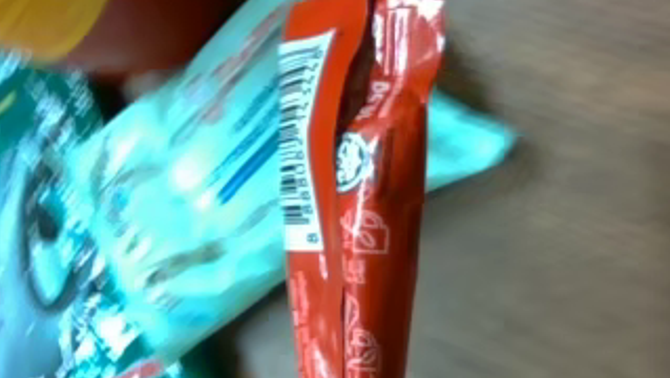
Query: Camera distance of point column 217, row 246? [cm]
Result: 19.7 centimeters
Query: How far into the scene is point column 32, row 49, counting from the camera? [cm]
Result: 19.3 centimeters
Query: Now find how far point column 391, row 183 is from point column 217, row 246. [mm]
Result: 115 millimeters
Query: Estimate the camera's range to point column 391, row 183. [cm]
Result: 9.1 centimeters
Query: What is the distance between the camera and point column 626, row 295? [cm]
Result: 16.0 centimeters
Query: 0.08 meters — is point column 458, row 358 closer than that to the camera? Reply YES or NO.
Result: NO
